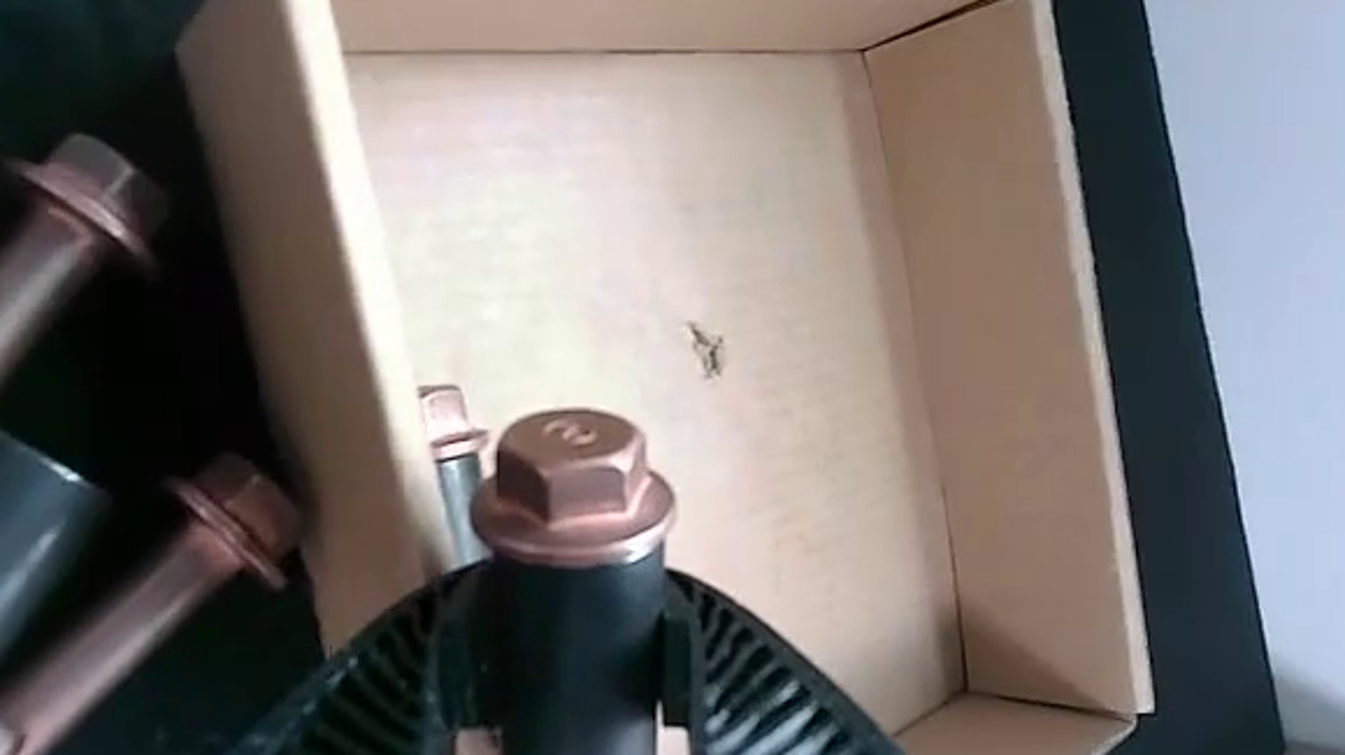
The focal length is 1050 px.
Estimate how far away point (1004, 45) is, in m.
0.253
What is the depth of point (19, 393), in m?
0.151
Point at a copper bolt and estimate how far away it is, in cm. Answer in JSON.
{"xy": [560, 489], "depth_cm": 10.9}
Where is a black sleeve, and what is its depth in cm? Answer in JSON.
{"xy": [574, 679], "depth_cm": 11.5}
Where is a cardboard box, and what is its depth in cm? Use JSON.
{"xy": [651, 191], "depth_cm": 22.7}
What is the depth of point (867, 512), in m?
0.271
